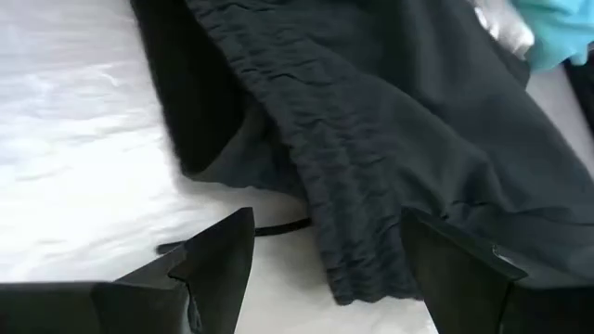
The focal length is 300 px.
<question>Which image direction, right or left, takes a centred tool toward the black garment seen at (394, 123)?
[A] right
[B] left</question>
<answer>A</answer>
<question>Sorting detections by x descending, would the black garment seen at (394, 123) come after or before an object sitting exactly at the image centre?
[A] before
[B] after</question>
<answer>A</answer>
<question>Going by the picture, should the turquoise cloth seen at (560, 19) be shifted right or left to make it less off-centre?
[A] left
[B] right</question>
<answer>A</answer>
